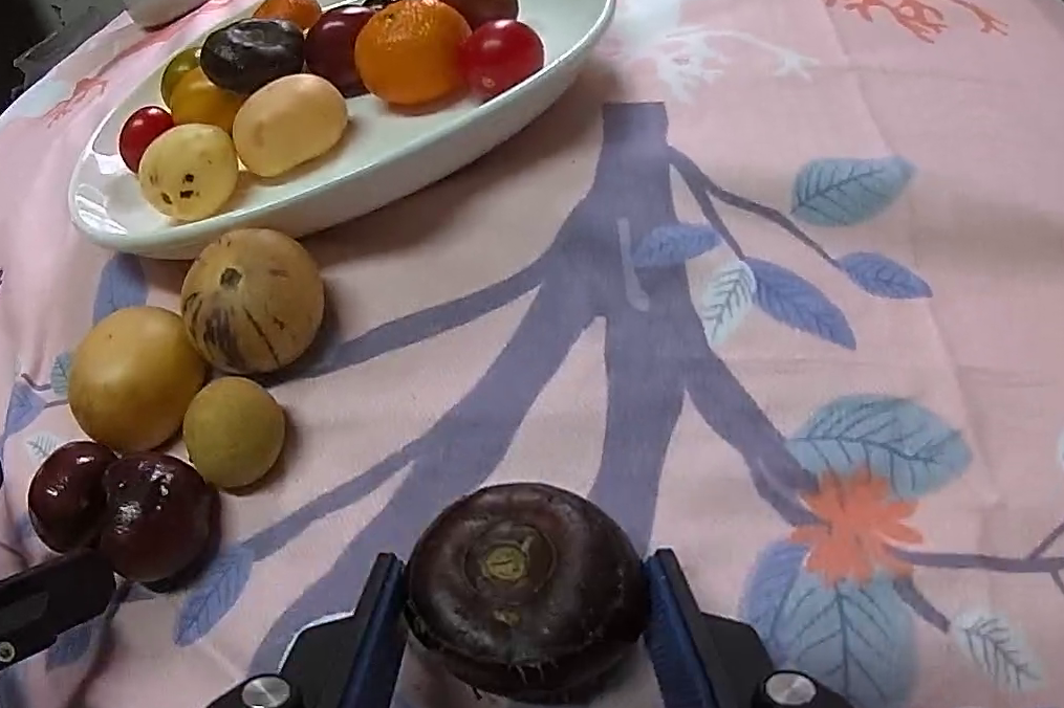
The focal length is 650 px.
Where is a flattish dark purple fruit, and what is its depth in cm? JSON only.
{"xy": [528, 590], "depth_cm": 10.6}
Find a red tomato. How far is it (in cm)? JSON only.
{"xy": [505, 50], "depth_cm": 20.5}
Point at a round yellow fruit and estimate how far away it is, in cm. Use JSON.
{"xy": [138, 372], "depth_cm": 15.3}
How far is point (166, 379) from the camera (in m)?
0.16
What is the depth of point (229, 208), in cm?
22.2
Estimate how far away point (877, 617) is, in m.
0.11
